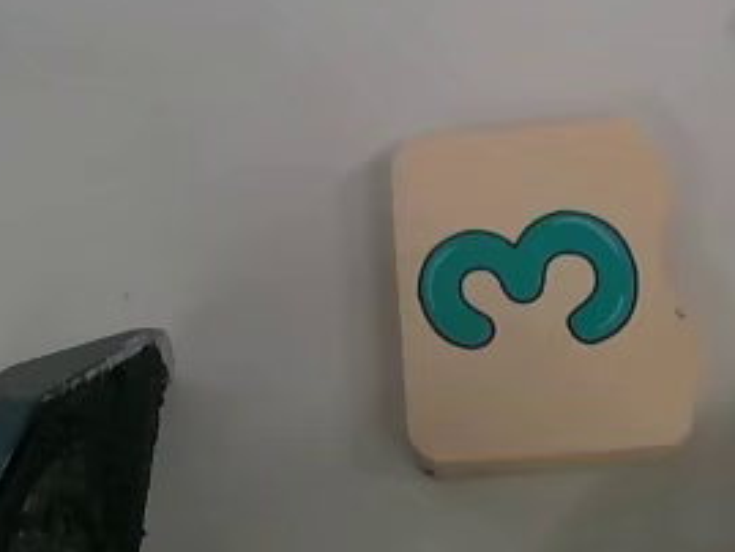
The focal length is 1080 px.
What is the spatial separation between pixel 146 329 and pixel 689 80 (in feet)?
0.21

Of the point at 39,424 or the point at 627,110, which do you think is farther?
the point at 627,110

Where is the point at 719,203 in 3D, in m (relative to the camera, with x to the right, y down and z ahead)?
(0.037, -0.008, 0.110)

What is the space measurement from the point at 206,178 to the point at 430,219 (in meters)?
0.03

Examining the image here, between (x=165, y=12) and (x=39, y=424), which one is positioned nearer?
(x=39, y=424)

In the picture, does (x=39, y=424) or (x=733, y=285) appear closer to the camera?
(x=39, y=424)

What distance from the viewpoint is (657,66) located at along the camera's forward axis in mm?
118

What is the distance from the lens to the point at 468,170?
0.11 meters

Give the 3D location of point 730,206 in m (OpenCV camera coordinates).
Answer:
(0.038, -0.007, 0.109)

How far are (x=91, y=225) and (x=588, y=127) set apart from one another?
0.176 ft

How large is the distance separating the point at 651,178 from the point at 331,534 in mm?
48

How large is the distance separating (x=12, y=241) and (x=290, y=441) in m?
0.04

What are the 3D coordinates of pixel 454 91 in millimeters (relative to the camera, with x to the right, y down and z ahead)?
(10, -20, 119)

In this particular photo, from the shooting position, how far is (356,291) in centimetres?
10.9

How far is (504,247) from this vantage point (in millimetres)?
107

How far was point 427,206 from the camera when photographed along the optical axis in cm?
11.1

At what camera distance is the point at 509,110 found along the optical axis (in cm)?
11.7

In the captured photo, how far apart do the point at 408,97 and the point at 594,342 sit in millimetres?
36

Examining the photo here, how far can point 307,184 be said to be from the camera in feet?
0.38

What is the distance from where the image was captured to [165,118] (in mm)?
121

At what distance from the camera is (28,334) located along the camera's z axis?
0.11 m

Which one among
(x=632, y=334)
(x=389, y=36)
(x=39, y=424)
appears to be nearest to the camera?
(x=39, y=424)

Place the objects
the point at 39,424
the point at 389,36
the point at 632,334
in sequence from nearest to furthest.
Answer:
1. the point at 39,424
2. the point at 632,334
3. the point at 389,36
